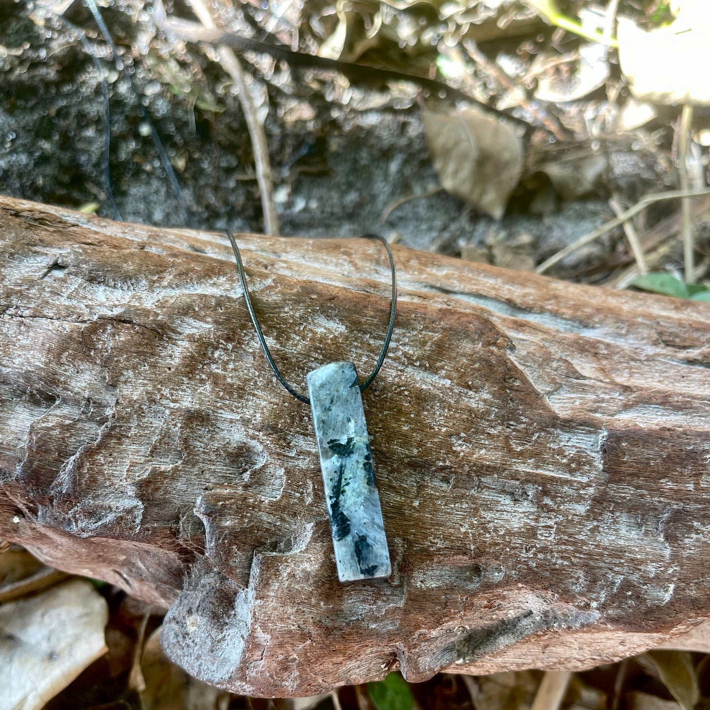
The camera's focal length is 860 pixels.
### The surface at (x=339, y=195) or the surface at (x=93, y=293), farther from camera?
surface at (x=339, y=195)

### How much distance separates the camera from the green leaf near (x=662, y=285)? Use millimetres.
244

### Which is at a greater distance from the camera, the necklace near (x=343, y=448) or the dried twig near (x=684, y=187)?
dried twig

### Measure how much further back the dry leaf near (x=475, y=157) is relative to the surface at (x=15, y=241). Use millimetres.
85

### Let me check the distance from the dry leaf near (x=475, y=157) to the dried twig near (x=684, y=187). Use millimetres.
65

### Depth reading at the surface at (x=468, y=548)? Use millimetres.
173

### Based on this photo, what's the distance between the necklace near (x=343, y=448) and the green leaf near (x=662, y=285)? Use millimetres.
122

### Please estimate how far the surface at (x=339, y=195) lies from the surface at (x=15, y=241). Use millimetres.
114

